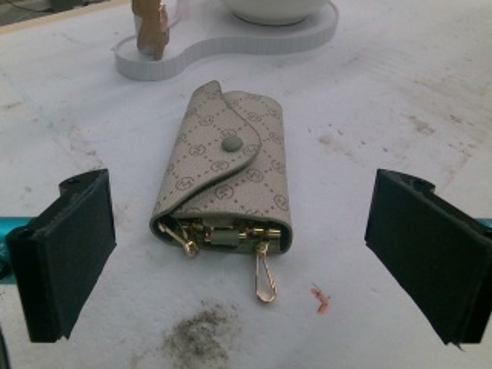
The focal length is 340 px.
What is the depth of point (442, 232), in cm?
7.4
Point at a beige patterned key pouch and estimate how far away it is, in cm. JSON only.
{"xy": [223, 206], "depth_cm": 14.7}
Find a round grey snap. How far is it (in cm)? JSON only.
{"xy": [231, 142], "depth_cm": 16.7}
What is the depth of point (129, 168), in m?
0.199
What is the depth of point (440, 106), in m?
0.254
